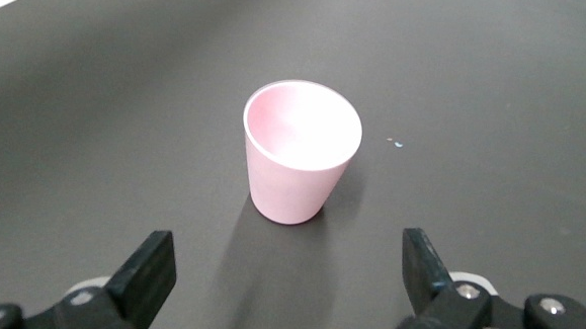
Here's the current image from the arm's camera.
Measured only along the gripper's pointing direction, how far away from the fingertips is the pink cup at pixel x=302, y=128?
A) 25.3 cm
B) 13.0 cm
B
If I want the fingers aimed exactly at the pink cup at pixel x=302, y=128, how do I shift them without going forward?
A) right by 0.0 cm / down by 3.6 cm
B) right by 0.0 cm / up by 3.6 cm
B
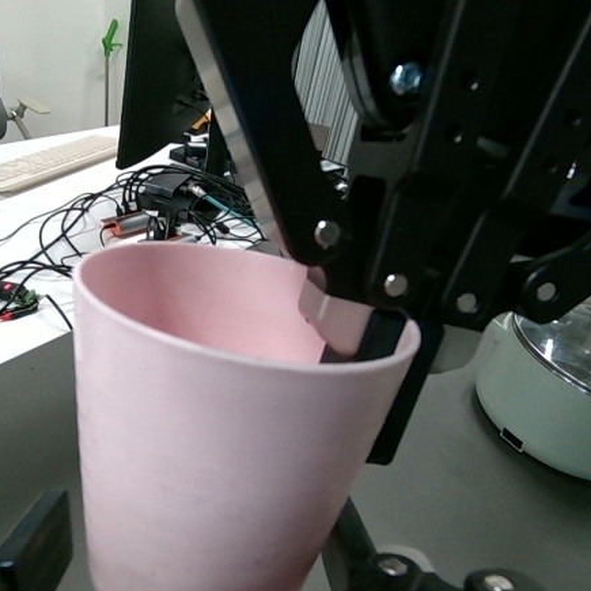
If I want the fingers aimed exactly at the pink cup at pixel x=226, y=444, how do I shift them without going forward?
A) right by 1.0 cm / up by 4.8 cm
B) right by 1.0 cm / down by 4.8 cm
A
